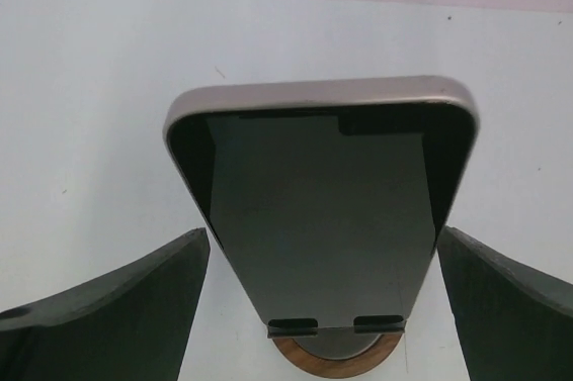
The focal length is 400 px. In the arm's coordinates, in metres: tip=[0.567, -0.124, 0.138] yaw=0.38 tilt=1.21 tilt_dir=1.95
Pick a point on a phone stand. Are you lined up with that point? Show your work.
Phone stand: at (330, 360)
Spot straight below the gripper: (322, 227)
Gap right in the image ~ 0.002 m
Gap up in the image ~ -0.059 m
Image right, in the arm's axes = (cos(yaw), sin(yaw)) = (cos(0.38), sin(0.38)) = (0.929, 0.371)
Image up, in the arm's axes = (-sin(yaw), cos(yaw)) = (-0.371, 0.929)
Move = gap right * image right + gap up * image up = 0.002 * (0.929, 0.371) + (-0.059) * (-0.371, 0.929) = (0.024, -0.054) m
Target = tip + move = (0.567, -0.124) + (0.024, -0.054) = (0.591, -0.178) m
Length of the move = sqrt(0.024**2 + (-0.054)**2) = 0.059 m
Lined up (within 0.02 m)? 0.059 >= 0.02, so no
